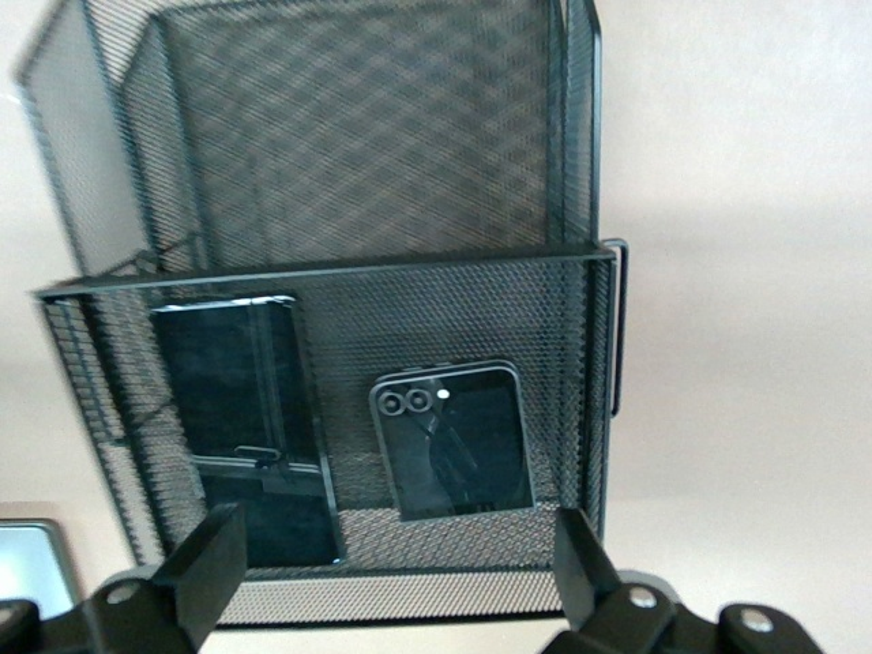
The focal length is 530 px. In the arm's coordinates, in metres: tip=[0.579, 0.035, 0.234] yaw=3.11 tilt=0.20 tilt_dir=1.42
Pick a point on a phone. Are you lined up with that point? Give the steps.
Phone: at (450, 421)
Where the gripper would land: (420, 384)
Offset right in the image ≈ 0.015 m
Offset up in the image ≈ -0.021 m
Image right, in the arm's axes = (cos(yaw), sin(yaw)) = (cos(3.11), sin(3.11)) = (-1.000, 0.032)
Image up, in the arm's axes = (-sin(yaw), cos(yaw)) = (-0.032, -1.000)
Move = offset right × image right + offset up × image up = 0.015 × (-1.000, 0.032) + (-0.021) × (-0.032, -1.000) = (-0.014, 0.021) m
Goal = tip + move = (0.579, 0.035) + (-0.014, 0.021) = (0.565, 0.056) m
Distance to move = √((-0.014)² + 0.021²) = 0.025 m
Lined up (within 0.02 m)? 0.025 ≥ 0.02, so no
